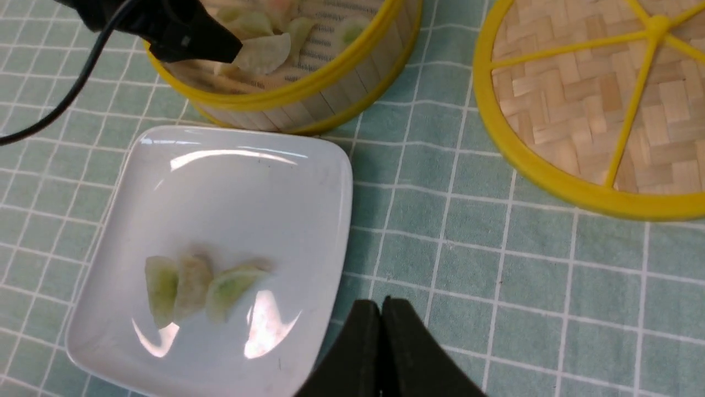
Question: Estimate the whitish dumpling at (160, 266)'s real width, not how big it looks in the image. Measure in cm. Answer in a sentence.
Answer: The span of the whitish dumpling at (160, 266) from edge to edge is 2.4 cm.

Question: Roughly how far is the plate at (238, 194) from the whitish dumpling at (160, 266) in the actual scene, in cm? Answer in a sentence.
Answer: The straight-line distance between the plate at (238, 194) and the whitish dumpling at (160, 266) is 9.2 cm.

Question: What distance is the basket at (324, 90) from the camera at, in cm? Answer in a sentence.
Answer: Along the camera's viewing axis, the basket at (324, 90) is 40.8 cm out.

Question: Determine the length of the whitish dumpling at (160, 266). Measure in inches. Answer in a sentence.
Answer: At full length, the whitish dumpling at (160, 266) measures close to 2.4 in.

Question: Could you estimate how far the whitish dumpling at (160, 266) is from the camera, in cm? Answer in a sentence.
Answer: The distance from the camera to the whitish dumpling at (160, 266) is 43.6 cm.

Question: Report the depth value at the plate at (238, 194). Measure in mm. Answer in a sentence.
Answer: The plate at (238, 194) has a depth from the camera of 463 mm.

